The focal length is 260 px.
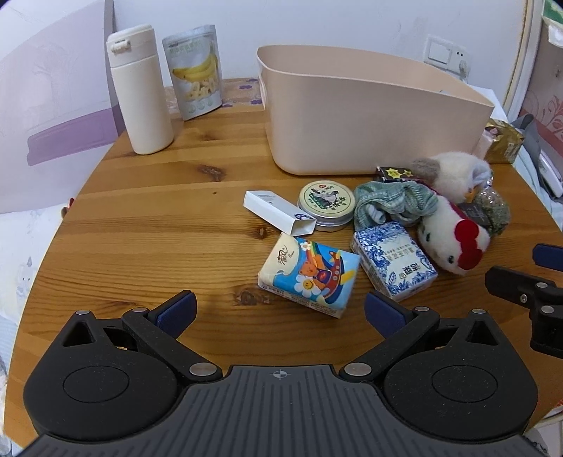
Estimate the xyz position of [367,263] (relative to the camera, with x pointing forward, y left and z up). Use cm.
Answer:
(19.5, -6.7, -2.5)

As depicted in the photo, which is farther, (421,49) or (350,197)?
(421,49)

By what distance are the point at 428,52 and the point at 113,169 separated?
2.496 feet

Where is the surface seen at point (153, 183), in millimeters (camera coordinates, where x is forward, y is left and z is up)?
(280, 149, 55)

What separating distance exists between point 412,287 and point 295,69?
341 millimetres

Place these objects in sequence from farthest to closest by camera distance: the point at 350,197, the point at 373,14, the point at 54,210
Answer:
the point at 54,210
the point at 373,14
the point at 350,197

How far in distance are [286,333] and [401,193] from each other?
0.13 metres

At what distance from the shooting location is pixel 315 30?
475mm

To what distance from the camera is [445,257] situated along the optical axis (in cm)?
18.3

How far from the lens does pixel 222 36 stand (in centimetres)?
47.2

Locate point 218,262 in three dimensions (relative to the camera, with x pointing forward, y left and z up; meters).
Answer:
(0.210, 0.051, -0.026)

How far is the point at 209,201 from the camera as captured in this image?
258 millimetres

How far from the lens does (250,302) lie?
0.19 m

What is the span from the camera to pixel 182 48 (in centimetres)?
31.3

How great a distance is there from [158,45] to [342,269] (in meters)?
0.64

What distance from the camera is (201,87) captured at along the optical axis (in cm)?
37.2

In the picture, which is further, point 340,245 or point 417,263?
point 340,245

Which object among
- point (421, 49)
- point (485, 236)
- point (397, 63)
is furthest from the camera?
point (421, 49)

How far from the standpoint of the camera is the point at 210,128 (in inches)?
14.53

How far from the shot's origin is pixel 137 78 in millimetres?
240

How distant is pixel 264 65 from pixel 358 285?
210 millimetres

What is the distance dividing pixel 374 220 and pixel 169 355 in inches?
7.13

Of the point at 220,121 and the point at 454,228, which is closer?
the point at 454,228
